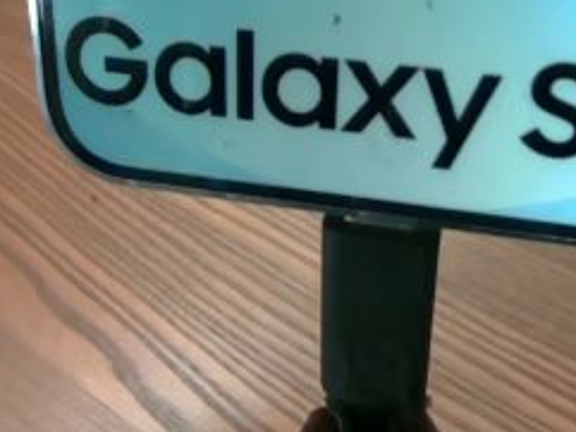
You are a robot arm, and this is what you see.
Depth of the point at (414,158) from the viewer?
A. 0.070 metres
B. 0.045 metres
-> A
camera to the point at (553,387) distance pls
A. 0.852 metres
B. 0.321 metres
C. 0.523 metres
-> B
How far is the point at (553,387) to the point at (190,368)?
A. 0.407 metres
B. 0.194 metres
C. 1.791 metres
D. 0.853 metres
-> B
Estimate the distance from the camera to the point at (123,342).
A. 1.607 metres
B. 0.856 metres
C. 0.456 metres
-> C
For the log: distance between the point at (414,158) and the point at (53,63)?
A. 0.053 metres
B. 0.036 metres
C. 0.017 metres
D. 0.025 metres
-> B
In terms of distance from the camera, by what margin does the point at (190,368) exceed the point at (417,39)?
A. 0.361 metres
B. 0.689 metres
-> A
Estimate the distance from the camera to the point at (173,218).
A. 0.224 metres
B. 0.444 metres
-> B
